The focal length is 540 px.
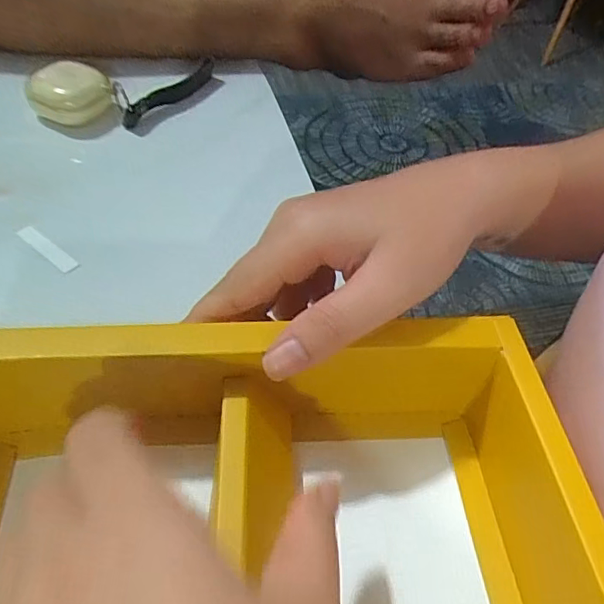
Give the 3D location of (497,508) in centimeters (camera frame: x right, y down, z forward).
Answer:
(8.5, 9.0, 23.3)

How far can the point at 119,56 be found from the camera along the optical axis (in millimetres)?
457

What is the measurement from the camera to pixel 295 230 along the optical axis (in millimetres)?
213

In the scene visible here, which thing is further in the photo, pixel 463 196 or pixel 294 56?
pixel 294 56

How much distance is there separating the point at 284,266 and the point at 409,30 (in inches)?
10.16

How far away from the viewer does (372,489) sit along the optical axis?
0.785ft

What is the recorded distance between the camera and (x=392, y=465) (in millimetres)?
246

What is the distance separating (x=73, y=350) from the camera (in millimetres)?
210

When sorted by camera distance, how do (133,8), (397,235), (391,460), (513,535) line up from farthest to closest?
(133,8) → (391,460) → (513,535) → (397,235)

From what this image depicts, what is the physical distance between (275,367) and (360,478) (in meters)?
0.077

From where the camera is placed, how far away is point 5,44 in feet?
1.457

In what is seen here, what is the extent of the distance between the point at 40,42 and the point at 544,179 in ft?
1.346

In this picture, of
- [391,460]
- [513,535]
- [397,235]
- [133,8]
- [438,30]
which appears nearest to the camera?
[397,235]

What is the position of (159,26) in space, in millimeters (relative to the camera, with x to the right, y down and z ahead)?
(-117, -226, 441)

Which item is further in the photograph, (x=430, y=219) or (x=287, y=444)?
(x=287, y=444)

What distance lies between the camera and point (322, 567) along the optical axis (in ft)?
0.504

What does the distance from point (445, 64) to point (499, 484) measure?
291 mm

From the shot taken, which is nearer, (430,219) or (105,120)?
(430,219)

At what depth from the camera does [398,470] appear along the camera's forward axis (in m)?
0.245

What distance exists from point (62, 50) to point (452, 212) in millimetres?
391

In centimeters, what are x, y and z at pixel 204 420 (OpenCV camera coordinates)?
(-4.5, 5.5, 25.0)

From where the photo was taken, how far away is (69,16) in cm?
42.6

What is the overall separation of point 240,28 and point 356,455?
13.92 inches
